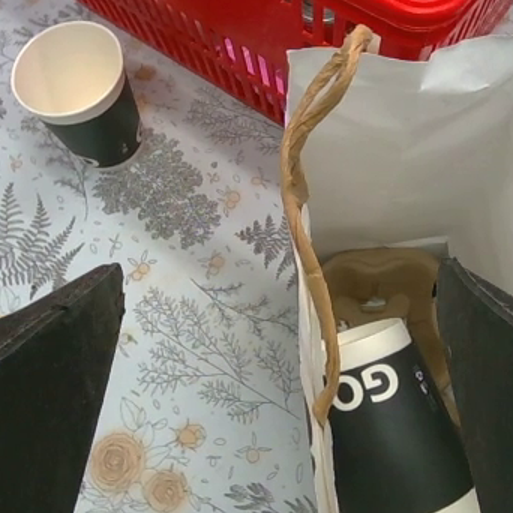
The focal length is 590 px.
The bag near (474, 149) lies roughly 17.5 centimeters from the fingertips.
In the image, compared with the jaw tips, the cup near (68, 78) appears higher.
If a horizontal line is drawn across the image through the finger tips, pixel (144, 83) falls above it.
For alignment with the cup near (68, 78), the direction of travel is left.
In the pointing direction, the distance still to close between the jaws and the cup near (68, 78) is 31.4 centimeters.
